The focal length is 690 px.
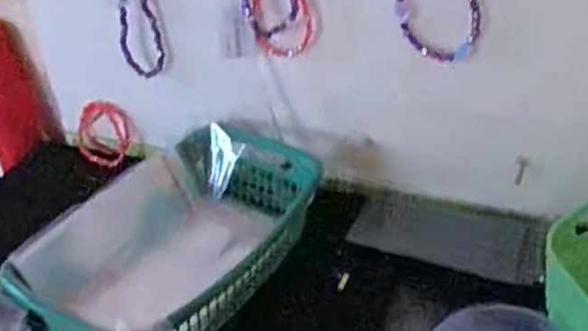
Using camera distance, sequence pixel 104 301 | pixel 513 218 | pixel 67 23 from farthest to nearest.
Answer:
pixel 67 23, pixel 513 218, pixel 104 301

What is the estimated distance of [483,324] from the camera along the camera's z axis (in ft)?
1.483

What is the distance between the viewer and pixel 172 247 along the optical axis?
568mm

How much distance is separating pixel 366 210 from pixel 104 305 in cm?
24.2

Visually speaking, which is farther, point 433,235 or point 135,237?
point 433,235

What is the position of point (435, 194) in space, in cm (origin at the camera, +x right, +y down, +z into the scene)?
(12.6, 2.6, 61.5)

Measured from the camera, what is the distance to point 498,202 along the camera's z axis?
0.594 metres

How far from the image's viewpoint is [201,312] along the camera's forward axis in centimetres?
47.9

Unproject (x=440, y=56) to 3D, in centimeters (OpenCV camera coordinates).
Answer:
(11.3, -8.4, 53.6)

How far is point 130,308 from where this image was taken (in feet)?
1.746

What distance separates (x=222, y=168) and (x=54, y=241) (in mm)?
165

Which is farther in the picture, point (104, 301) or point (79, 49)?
point (79, 49)

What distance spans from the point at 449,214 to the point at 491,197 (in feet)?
0.130

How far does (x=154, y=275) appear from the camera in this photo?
0.553 meters

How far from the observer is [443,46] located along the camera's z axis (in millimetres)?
528

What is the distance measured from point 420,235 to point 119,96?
1.180ft

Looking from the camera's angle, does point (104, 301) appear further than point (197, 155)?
No

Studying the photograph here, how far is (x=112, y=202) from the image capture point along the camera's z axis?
1.816 feet

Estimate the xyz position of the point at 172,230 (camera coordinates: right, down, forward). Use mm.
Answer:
(-102, 54, 574)

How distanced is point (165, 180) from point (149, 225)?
0.043 m

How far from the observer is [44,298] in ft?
1.634

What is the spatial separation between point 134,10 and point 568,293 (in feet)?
1.377

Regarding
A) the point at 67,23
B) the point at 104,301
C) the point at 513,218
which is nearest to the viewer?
the point at 104,301
